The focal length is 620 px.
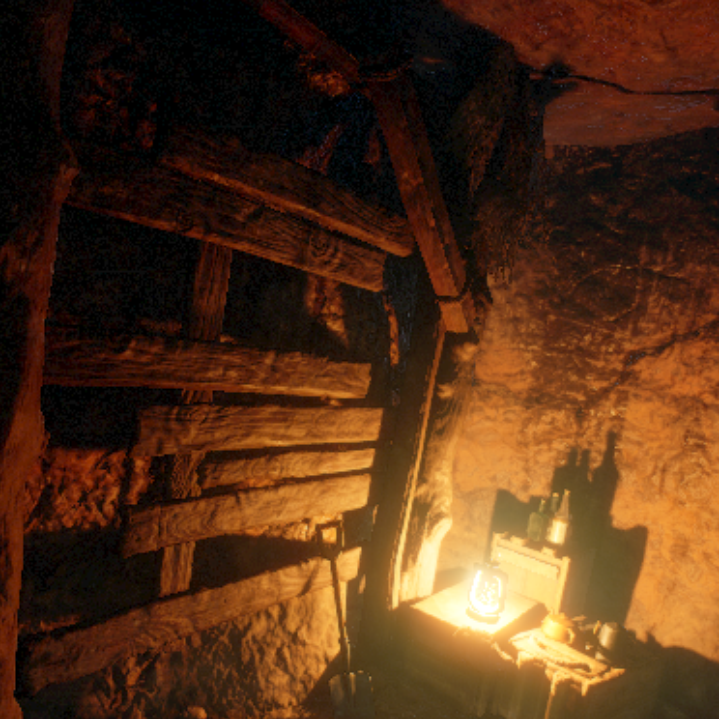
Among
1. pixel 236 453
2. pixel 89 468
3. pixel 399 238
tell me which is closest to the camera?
pixel 89 468

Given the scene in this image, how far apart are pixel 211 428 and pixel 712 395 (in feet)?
13.3

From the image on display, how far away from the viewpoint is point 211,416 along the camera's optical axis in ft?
10.1

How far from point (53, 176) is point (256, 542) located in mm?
2707

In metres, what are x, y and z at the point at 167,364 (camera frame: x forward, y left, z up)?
(2.79, 0.89, -0.03)

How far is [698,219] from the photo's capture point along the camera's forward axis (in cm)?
553

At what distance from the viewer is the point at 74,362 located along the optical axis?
94.8 inches

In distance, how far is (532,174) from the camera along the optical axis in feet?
15.8

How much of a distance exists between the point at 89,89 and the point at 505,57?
8.93 feet

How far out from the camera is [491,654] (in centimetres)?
396

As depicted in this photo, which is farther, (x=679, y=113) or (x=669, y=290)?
(x=669, y=290)

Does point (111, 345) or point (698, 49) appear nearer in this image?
point (111, 345)

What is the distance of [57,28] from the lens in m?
2.05

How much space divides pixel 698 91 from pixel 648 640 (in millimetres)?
4167

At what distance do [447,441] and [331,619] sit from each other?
5.13 ft

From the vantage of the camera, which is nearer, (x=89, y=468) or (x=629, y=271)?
(x=89, y=468)

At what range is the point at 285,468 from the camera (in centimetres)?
361

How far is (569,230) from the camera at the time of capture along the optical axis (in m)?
6.10

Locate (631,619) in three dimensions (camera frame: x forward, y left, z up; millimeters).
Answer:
(5410, -2333, -2283)

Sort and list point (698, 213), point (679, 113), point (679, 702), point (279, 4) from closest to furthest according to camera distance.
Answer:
point (279, 4), point (679, 702), point (679, 113), point (698, 213)

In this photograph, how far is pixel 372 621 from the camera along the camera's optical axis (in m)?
4.50

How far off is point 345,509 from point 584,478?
2761mm

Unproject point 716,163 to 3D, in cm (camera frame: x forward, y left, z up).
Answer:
(546, -281, 152)
